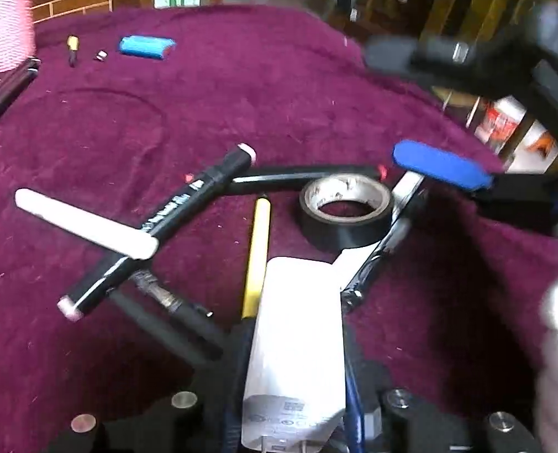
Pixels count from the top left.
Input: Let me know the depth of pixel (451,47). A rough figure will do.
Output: 0.10 meters
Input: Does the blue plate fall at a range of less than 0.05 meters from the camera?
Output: No blue plate in view, so I can't say.
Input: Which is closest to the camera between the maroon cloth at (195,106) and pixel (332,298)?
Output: pixel (332,298)
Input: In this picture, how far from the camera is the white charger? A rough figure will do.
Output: 0.09 meters
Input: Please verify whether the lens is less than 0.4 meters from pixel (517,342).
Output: yes
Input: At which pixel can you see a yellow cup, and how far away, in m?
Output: No yellow cup in view, so I can't say.
